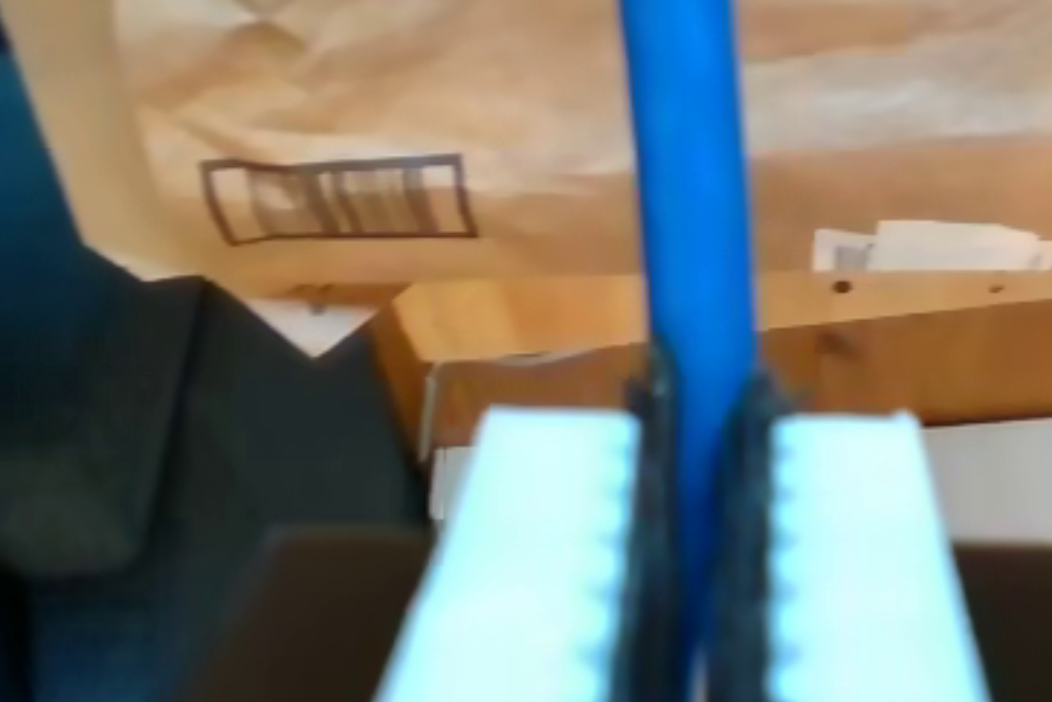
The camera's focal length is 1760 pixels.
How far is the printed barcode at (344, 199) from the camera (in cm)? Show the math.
Actual size ≈ 7.5 cm
Edges: (208, 203), (468, 196)
Size in the image = √((468 - 208)² + (203 - 196)²) = 260 px
Depth = focal length × actual size / size in the image = 1760 × 7.5 / 260 = 50.8 cm
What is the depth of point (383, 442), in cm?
188.8
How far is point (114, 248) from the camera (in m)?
0.540
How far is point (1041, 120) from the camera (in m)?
0.513
